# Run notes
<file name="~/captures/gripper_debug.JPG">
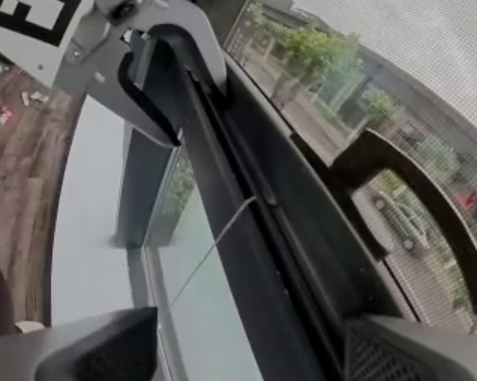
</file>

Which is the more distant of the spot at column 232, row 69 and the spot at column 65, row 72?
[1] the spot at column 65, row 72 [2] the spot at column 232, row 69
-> 2
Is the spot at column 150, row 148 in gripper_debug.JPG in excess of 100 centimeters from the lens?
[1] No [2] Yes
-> 1
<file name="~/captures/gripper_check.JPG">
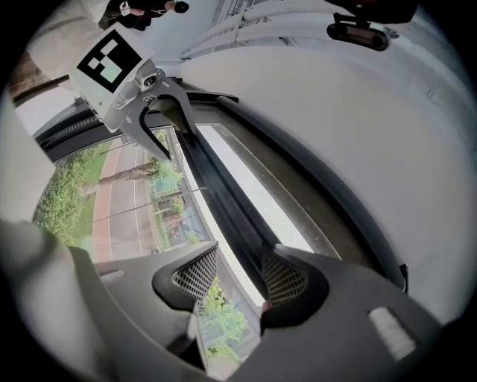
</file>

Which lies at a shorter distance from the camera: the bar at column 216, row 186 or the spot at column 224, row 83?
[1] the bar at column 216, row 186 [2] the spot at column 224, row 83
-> 1
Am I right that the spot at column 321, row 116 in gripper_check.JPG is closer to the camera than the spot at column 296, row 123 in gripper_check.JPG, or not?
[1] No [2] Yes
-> 2
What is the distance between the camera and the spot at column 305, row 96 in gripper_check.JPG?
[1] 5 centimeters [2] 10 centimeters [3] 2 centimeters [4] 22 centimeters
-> 4
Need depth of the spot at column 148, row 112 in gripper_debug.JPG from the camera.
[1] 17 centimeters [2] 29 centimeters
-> 1
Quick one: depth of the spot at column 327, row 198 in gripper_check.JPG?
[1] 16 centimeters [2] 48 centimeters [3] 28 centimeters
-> 1
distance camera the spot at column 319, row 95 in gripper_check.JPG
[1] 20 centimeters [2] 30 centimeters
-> 1
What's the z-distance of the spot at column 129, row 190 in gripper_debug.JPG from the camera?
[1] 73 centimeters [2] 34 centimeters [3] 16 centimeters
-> 1
